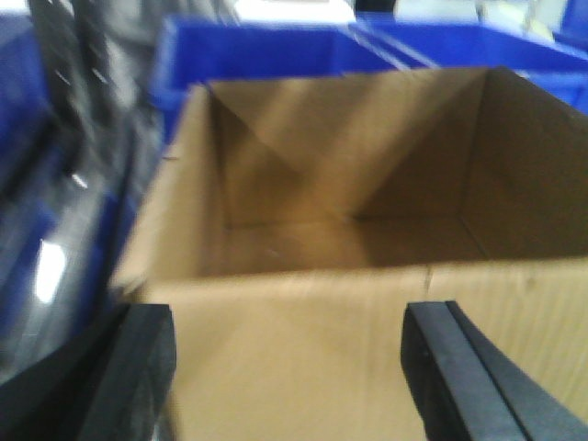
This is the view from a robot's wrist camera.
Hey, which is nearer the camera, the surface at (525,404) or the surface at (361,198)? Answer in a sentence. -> That's the surface at (525,404).
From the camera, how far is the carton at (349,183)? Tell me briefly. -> About 54.5 centimetres.
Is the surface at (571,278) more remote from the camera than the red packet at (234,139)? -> I can't see the red packet here.
